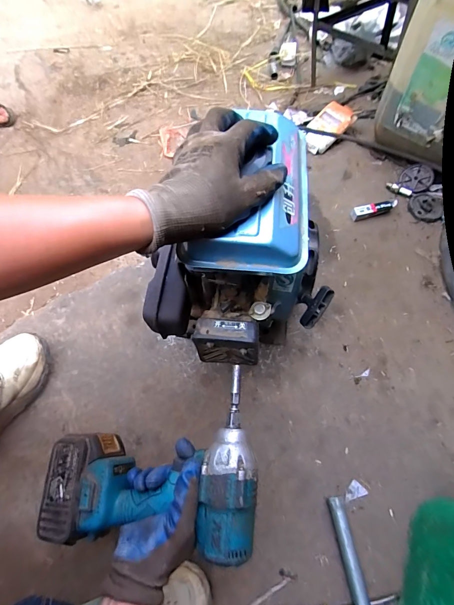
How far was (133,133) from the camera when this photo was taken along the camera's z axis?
3.836 feet

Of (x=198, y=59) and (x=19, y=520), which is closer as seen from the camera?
(x=19, y=520)

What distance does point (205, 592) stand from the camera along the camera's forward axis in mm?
432

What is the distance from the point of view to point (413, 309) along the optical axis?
0.636 meters

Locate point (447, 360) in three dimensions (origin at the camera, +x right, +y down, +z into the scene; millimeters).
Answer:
(404, 106, 592)

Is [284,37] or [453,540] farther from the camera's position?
[284,37]

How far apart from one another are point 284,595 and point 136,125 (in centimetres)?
136.8

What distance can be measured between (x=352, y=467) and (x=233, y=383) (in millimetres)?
296

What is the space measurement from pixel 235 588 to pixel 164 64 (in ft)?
5.667

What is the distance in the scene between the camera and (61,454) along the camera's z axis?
0.390 meters

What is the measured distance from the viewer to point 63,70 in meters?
1.463

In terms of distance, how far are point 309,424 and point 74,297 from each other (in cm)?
52.9

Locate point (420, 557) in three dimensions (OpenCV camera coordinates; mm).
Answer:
(256, 338, 427)

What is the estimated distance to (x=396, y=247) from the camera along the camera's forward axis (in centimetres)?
69.8

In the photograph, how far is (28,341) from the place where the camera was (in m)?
0.583

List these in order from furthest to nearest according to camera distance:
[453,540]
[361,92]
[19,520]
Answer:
[361,92]
[19,520]
[453,540]

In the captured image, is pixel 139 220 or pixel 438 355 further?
pixel 438 355

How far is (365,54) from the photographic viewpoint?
1.247 meters

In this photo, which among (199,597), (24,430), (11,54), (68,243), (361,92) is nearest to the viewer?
(68,243)

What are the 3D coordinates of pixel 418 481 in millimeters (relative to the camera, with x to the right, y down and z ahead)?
(306, 286, 517)

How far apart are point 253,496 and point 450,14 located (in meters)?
0.770

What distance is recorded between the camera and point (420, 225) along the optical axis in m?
0.717

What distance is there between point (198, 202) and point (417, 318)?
54.3 centimetres
